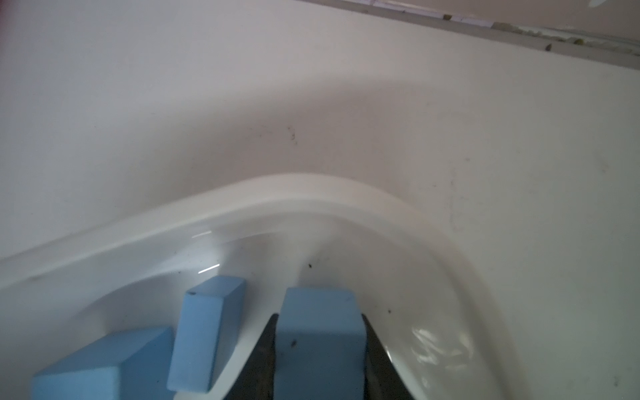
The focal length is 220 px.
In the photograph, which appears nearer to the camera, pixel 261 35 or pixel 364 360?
pixel 364 360

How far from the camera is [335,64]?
0.126 meters

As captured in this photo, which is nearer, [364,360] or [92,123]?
[364,360]

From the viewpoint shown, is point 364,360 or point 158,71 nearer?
point 364,360

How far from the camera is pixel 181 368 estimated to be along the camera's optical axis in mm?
77

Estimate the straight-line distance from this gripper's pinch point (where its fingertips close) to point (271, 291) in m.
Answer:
0.029

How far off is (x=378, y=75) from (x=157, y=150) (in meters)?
0.124

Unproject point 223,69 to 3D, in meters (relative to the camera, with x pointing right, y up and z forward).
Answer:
(-0.052, 0.065, 0.122)

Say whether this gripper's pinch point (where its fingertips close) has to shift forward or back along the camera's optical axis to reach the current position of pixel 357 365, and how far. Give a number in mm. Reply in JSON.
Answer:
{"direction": "back", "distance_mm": 20}

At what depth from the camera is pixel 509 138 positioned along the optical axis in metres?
0.125

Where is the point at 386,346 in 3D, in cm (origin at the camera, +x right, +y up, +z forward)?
(3.4, -6.8, 11.0)

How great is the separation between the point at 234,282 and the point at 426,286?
9.5cm

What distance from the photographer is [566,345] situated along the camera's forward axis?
115 millimetres

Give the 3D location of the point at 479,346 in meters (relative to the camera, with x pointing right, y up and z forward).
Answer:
(0.081, -0.070, 0.113)

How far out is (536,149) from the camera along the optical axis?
0.410 feet

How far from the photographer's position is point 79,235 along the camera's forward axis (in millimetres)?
110

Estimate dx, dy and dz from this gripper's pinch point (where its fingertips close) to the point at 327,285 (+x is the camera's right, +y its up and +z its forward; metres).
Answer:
(0.004, 0.010, 0.015)

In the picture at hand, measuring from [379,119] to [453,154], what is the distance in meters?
0.044

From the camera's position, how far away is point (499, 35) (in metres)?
0.150

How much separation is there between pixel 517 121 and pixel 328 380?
0.509 ft

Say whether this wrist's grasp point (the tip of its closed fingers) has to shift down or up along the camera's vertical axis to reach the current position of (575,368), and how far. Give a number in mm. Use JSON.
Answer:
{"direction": "down", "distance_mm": 30}

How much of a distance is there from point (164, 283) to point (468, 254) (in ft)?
0.505

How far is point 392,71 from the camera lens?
127 mm

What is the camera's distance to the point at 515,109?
12.7 centimetres

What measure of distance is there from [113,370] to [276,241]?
0.231 ft
